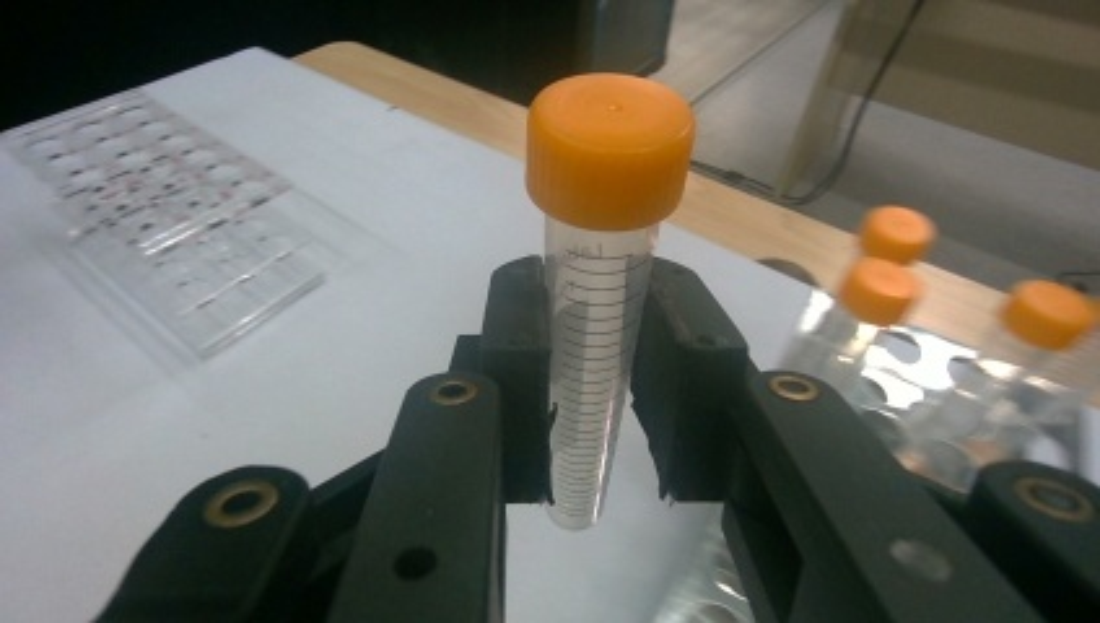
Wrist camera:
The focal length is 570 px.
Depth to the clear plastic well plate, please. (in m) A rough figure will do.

0.27 m

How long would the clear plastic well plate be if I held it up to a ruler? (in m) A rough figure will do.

0.17 m

